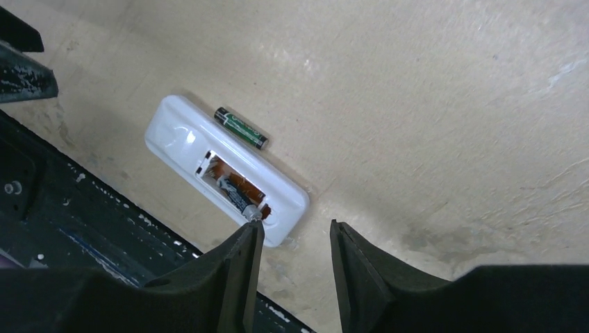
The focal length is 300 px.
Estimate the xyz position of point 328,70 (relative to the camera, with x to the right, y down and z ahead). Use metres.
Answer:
(0.019, -0.066, 0.199)

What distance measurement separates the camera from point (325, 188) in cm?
21.3

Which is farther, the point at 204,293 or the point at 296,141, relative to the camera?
the point at 296,141

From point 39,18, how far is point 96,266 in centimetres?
22.2

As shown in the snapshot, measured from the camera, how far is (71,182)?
0.274 metres

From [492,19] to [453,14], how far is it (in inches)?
0.82

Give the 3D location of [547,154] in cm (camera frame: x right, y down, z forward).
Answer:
(14.4, -1.0, 17.4)

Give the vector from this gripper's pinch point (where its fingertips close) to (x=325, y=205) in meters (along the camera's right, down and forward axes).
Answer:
(0.020, -0.001, 0.067)

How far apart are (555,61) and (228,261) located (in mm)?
201

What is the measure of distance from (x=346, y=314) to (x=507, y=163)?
0.450 feet

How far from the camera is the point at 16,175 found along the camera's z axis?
279mm

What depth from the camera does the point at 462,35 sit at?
0.576 feet

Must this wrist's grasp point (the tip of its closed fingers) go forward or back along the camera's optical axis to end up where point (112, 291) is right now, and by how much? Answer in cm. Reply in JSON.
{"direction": "back", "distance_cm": 10.9}

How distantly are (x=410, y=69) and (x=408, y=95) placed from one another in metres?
0.016

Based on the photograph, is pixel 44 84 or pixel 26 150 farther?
pixel 26 150

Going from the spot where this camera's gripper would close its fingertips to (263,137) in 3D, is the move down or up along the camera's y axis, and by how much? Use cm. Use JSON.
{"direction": "up", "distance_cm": 4.9}

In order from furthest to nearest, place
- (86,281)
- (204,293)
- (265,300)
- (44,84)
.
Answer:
(265,300) > (44,84) > (204,293) > (86,281)

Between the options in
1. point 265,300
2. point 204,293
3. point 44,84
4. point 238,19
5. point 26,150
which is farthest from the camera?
point 26,150

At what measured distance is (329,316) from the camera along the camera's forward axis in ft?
0.749

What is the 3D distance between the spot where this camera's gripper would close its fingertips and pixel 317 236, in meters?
0.077

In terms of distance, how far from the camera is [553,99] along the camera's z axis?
0.169 m

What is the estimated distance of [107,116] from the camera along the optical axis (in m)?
0.254

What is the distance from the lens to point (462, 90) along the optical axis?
180 mm

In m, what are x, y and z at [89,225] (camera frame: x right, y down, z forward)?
(-0.195, 0.051, 0.275)

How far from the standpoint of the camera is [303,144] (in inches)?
8.33

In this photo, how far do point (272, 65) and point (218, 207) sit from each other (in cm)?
10.8

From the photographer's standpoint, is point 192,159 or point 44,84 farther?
point 192,159
